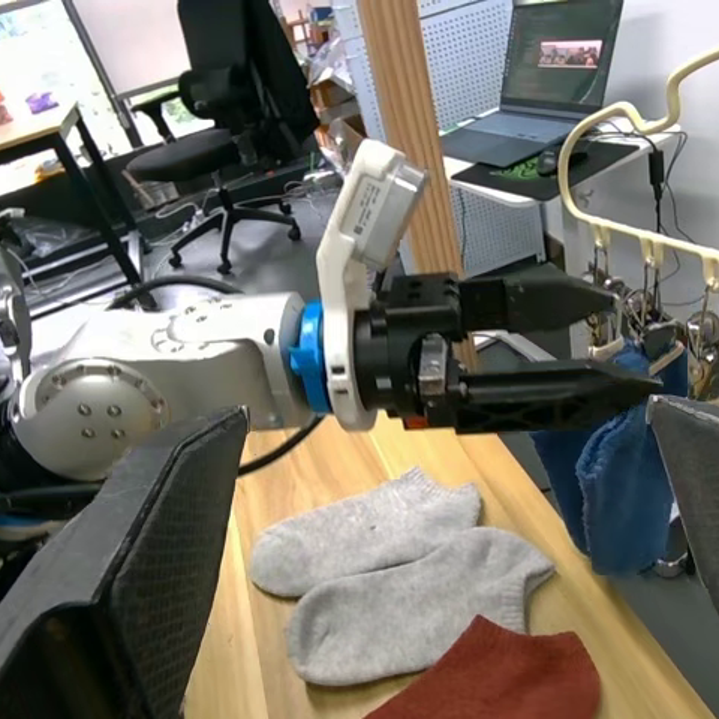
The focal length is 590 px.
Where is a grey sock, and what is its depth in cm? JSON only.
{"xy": [375, 625], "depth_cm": 38.5}
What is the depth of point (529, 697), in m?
0.330
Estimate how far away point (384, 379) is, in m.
0.229
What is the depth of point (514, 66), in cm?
132.5
